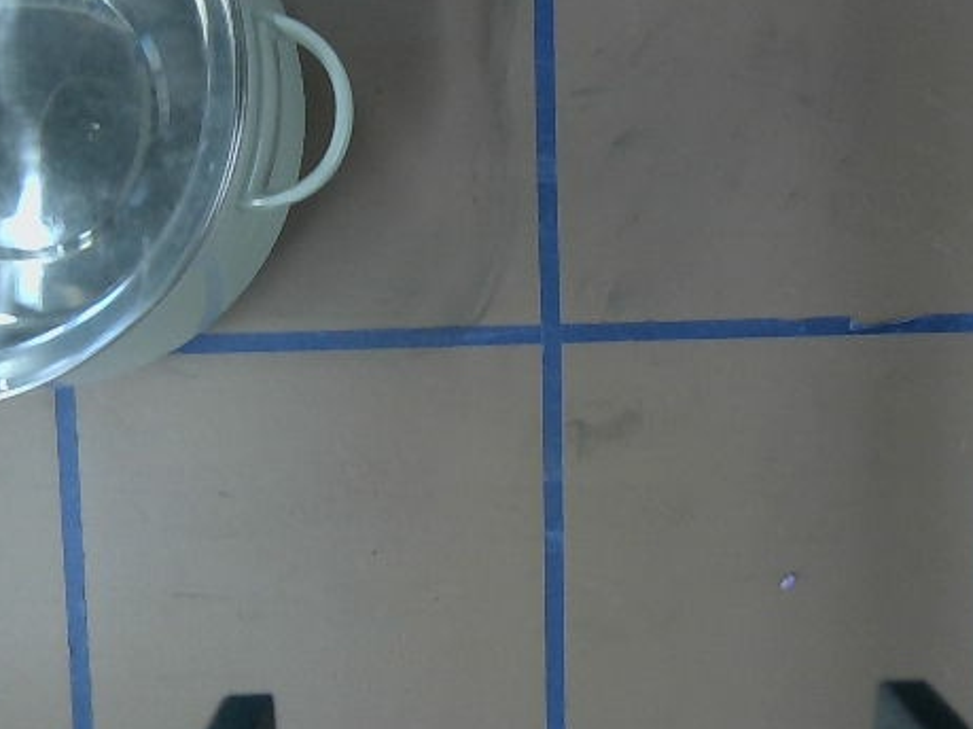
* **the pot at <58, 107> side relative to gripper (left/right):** Left
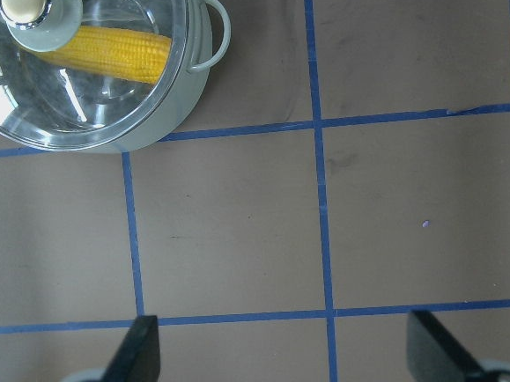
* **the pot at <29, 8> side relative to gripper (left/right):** Left
